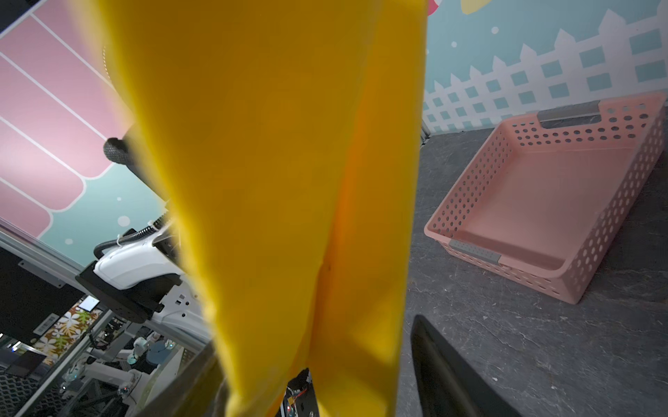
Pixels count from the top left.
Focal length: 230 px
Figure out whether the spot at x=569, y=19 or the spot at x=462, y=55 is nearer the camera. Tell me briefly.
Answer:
Going with the spot at x=569, y=19.
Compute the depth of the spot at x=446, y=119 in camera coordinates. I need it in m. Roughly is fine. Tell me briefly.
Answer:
0.78 meters.
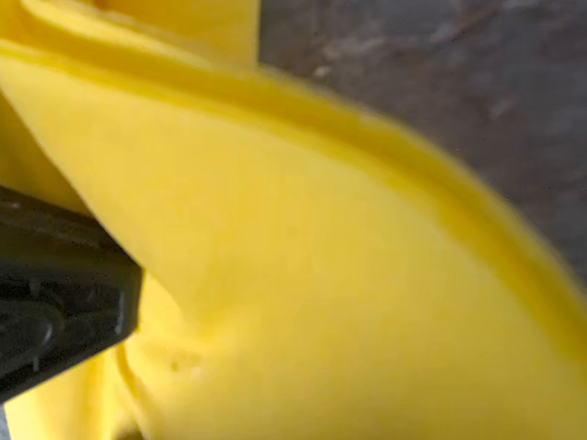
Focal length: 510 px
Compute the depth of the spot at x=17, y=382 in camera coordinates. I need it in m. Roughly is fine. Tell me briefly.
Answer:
0.07 meters.
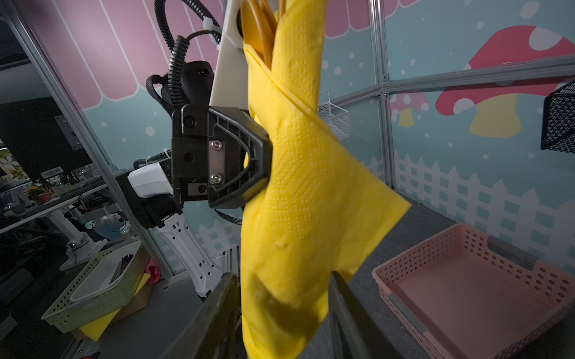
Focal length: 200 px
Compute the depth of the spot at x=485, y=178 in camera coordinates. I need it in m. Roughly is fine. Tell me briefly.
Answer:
0.57 meters.
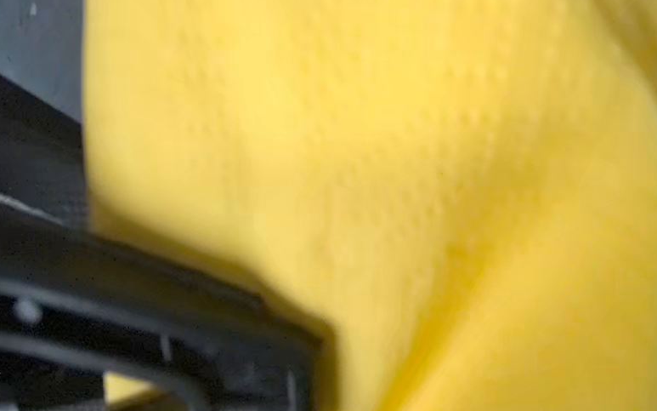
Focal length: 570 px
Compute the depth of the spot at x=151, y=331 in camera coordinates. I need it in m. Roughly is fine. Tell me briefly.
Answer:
0.06 meters.
